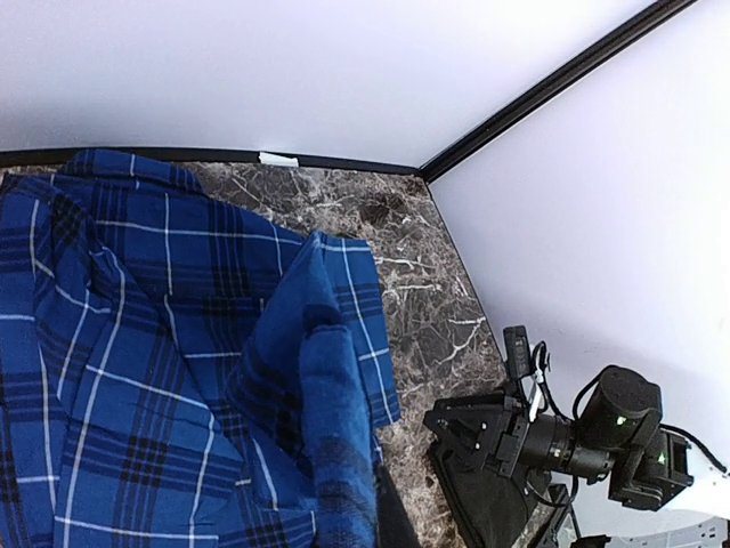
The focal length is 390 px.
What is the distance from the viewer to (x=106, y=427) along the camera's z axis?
9.58 inches

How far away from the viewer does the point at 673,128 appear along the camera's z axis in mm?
462

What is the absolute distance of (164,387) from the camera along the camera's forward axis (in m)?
0.282

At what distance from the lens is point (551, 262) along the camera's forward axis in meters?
0.657

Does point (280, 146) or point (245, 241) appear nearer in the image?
point (245, 241)

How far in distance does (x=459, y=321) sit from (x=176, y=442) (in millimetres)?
477

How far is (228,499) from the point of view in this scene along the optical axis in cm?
28.9

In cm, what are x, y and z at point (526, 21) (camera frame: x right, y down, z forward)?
(23.5, -34.7, 42.2)

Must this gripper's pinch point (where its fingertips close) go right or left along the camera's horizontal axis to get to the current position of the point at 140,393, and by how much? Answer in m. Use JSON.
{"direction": "left", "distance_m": 0.172}

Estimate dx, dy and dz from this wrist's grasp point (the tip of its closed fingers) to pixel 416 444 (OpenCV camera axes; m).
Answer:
(0.076, 0.160, 0.368)

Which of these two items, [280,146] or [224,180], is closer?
[224,180]

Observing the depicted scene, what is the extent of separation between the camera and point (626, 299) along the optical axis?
0.561 m

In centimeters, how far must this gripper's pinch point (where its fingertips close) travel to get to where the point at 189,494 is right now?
25.6

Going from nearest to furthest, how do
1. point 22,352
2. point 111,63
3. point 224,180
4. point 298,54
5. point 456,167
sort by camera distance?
point 22,352
point 111,63
point 298,54
point 224,180
point 456,167

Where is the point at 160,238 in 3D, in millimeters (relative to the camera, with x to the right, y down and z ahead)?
(-187, -36, 343)

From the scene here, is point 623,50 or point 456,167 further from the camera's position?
point 456,167

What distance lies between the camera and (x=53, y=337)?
0.246 metres

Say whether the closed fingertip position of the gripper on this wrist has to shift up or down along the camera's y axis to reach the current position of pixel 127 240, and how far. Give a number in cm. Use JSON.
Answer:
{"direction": "up", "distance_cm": 8.6}

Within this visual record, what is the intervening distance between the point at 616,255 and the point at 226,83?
2.105ft

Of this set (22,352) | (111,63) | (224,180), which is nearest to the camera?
(22,352)

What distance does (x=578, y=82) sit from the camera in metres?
0.566

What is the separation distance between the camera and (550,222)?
650 mm

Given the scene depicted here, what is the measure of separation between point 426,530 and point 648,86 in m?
0.758

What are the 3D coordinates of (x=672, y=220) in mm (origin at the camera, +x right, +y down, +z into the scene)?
(519, -89, 489)

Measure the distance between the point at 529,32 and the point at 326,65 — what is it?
306 millimetres

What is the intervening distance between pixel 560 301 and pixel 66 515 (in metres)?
0.756

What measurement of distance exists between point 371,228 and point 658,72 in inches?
22.54
